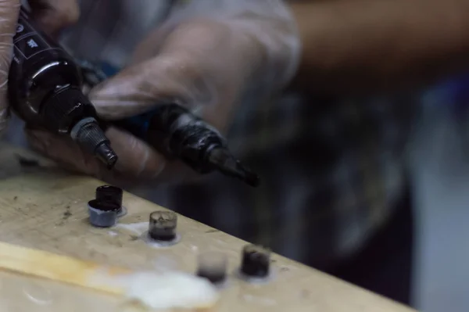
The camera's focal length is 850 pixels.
Looking through the camera, point (438, 66) is about 0.683 m away.
The screw on tattoo machine seen at (179, 134) sits 0.474 m from the camera.
The nearer to the camera, of the small ink cup seen at (213, 267) and point (66, 126), is the small ink cup seen at (213, 267).
The Euclidean distance from the small ink cup seen at (213, 267) to point (231, 163) measures 0.098 m.
Point (231, 163) appears at a camera distance of 0.463 m.
A straight line from point (66, 126) to the screw on tattoo machine seen at (179, 134) would be 0.064 m long.
Point (55, 69) and point (438, 66) are 0.350 m apart.
